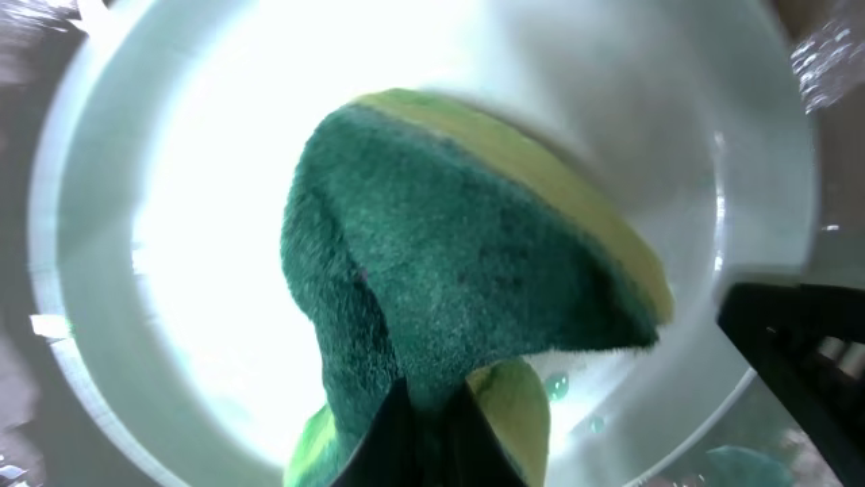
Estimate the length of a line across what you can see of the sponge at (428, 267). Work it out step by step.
Real size ≈ 6.6 cm
Opposite edges: (358, 100), (472, 370)
Size in pixels = sqrt((472 - 358)^2 + (370 - 100)^2) = 293 px
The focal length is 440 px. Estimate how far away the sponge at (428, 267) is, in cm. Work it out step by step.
Distance = focal length * real size / size in pixels = 440 * 6.6 / 293 = 9.9 cm
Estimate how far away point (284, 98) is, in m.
0.101
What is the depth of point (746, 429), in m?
0.170
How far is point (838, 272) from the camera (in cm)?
14.3
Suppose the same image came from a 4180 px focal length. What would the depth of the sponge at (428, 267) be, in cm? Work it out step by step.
Distance = focal length * real size / size in pixels = 4180 * 6.6 / 293 = 94.2 cm
